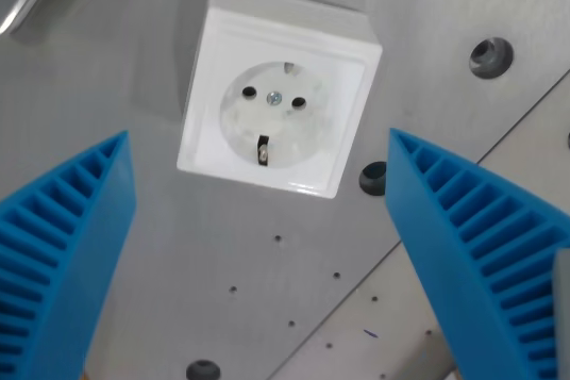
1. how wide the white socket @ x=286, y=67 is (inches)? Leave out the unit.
2.4
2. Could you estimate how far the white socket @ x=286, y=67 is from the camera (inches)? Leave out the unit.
8.8
